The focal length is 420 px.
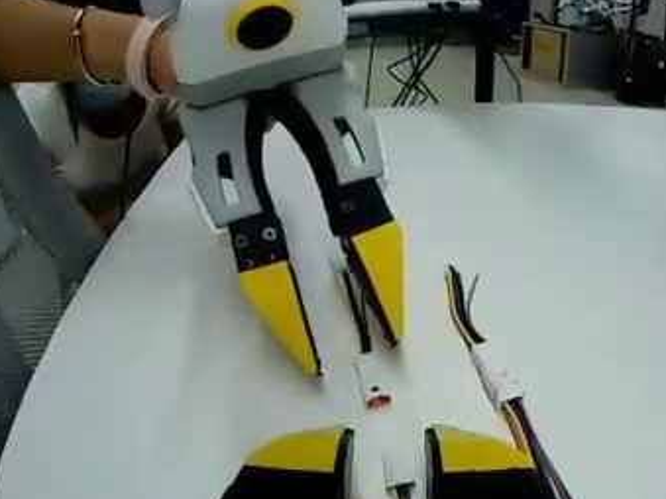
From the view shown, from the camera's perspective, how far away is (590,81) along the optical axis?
387.2 centimetres

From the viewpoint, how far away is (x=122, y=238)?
311 mm

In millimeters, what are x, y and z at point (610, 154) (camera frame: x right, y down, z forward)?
(304, -106, 372)

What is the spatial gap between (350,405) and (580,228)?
0.686 ft

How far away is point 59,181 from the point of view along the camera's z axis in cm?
27.9

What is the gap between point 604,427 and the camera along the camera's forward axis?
13.3 cm

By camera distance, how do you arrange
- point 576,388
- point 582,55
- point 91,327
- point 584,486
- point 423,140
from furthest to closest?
point 582,55 → point 423,140 → point 91,327 → point 576,388 → point 584,486

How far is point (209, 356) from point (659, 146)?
0.550 meters

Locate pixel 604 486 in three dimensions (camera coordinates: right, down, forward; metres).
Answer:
(0.099, 0.091, 0.111)

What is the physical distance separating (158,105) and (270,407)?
73.8 centimetres

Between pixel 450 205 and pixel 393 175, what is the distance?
0.236 ft

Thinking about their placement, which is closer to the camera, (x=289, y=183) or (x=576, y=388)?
(x=576, y=388)

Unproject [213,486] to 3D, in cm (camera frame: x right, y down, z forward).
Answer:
(-4.9, 9.2, 13.7)

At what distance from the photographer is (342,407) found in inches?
6.51

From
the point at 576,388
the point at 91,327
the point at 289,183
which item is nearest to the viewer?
the point at 576,388

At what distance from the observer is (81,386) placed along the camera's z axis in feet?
0.600

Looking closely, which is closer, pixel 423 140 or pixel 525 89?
pixel 423 140

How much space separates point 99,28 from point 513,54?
557.7cm

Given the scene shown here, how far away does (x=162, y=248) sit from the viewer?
29.1 cm

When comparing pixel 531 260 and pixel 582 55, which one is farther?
pixel 582 55

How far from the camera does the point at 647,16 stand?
3400 mm

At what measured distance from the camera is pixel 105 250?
0.298m

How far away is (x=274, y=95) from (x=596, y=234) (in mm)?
232
